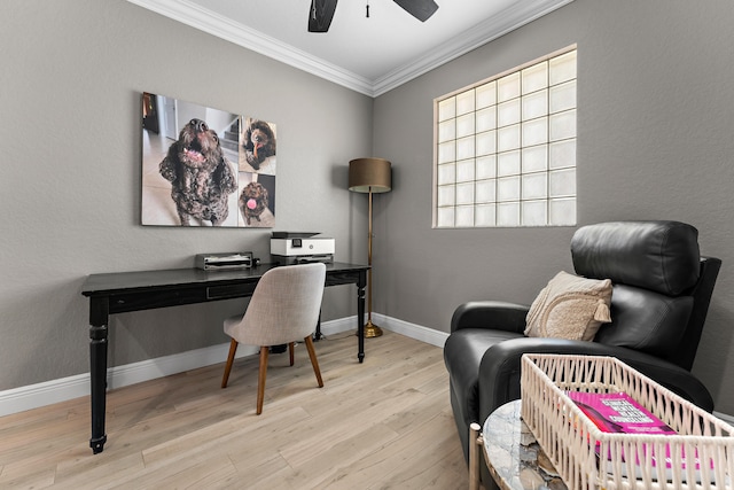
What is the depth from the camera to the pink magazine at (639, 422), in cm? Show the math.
Opposite edges: (583, 392), (697, 483)
Physical size parallel to the image plane ≈ 33.3 cm
Size in the image = √((697 − 583)² + (483 − 392)²) = 146 px
Focal length ≈ 320 px
Depth = focal length × physical size / size in the image = 320 × 33.3 / 146 = 73.0 cm
